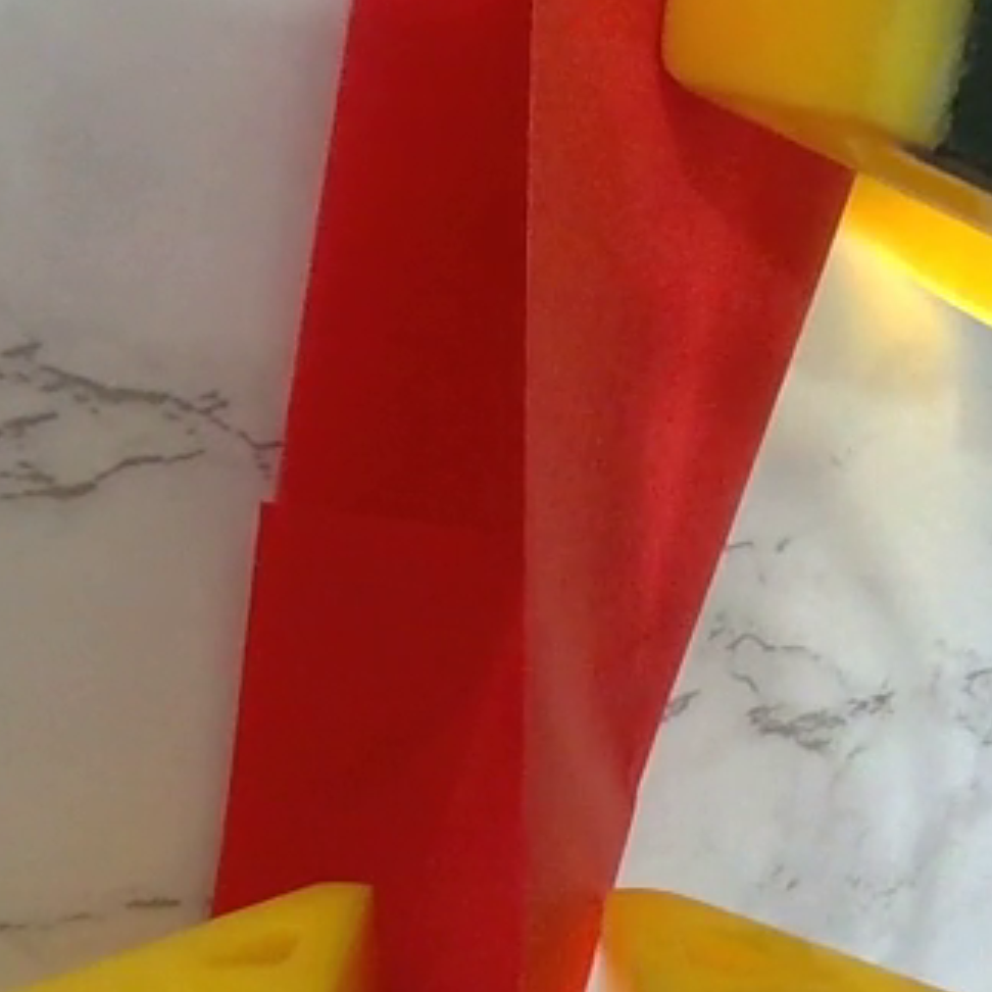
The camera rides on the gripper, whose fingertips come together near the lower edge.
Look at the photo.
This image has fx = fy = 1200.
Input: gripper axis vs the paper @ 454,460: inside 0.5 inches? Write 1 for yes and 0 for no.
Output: 0
